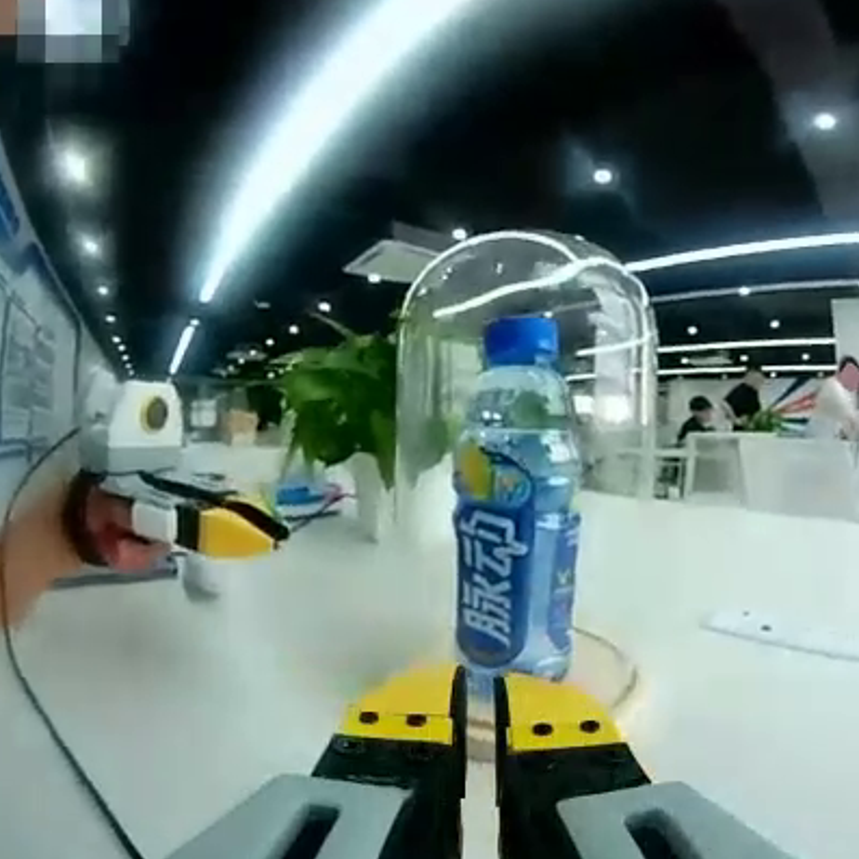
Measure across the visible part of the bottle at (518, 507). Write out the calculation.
Physical size ≈ 5.9 cm
Endpoints: (457, 507), (574, 507)
Apparent size = 574 − 457 = 117 px
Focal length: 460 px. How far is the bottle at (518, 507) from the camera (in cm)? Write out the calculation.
Distance from the camera = focal length × physical size ÷ apparent size = 460 × 5.9 ÷ 117 = 23.2 cm
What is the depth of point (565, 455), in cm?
22.9
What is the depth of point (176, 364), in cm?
490.2
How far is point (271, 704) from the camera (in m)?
0.220
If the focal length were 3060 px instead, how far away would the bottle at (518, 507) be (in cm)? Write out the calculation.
Distance from the camera = focal length × physical size ÷ apparent size = 3060 × 5.9 ÷ 117 = 154.3 cm
